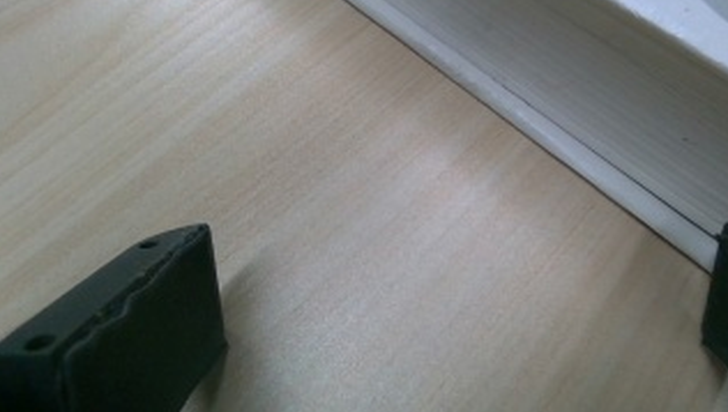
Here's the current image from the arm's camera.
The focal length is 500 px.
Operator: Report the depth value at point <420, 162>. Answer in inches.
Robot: ~4.5 inches
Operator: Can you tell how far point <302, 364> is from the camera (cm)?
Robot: ~9.5 centimetres
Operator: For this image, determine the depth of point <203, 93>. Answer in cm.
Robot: ~13.0 centimetres
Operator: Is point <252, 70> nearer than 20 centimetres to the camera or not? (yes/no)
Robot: yes
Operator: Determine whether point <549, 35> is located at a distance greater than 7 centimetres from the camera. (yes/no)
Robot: yes
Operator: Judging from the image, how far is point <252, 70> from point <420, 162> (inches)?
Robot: ~2.0 inches
